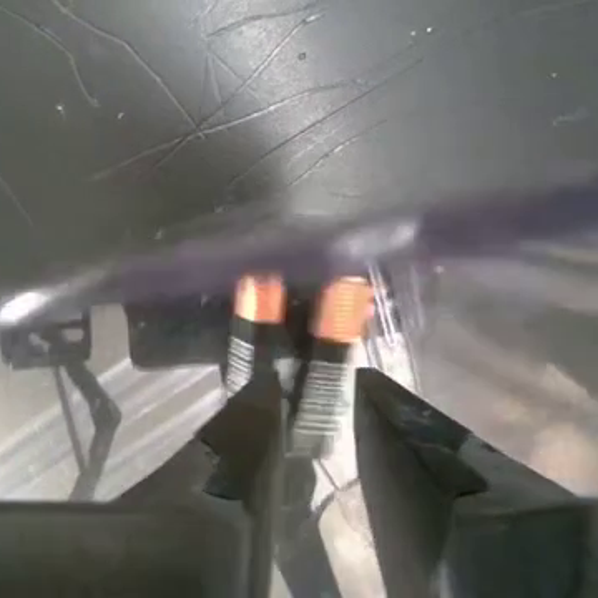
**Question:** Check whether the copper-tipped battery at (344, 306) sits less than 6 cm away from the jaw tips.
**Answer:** Yes

